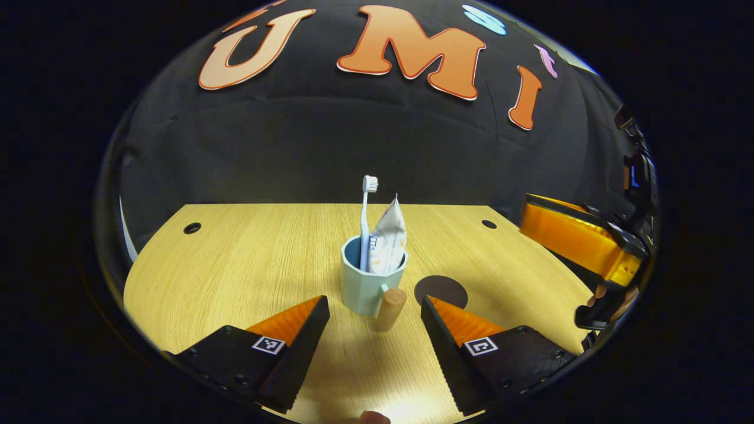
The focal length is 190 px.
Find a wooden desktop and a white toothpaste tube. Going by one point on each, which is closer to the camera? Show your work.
Wooden desktop: at (235, 265), depth ≈ 26.1 cm
White toothpaste tube: at (389, 238), depth ≈ 20.8 cm
Compare the depths: 20.8 < 26.1
Closer: white toothpaste tube
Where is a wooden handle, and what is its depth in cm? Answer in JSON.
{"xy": [390, 308], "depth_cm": 16.2}
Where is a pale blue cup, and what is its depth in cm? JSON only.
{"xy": [362, 285], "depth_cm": 19.7}
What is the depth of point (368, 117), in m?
0.39
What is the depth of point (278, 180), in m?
0.44
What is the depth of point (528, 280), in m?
0.32
